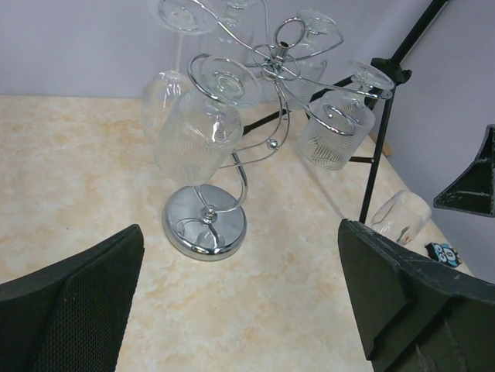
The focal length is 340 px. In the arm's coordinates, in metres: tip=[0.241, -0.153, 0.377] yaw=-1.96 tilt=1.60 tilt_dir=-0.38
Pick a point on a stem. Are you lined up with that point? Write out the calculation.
Stem: pixel (179, 35)
Spot straight below the gripper: below the picture
Offset right in the picture ≈ -0.056 m
Offset up in the picture ≈ 0.249 m
Picture right, in the arm's axes = (cos(yaw), sin(yaw)) = (cos(-1.96), sin(-1.96)) = (-0.379, -0.925)
Picture up, in the arm's axes = (-sin(yaw), cos(yaw)) = (0.925, -0.379)
Move = offset right × picture right + offset up × picture up = -0.056 × (-0.379, -0.925) + 0.249 × (0.925, -0.379) = (0.252, -0.043) m
Target = tip + move = (0.241, -0.153) + (0.252, -0.043) = (0.493, -0.196) m
Distance to move = √(0.252² + (-0.043)²) = 0.256 m
Lined up (within 0.02 m)? 0.256 ≥ 0.02, so no
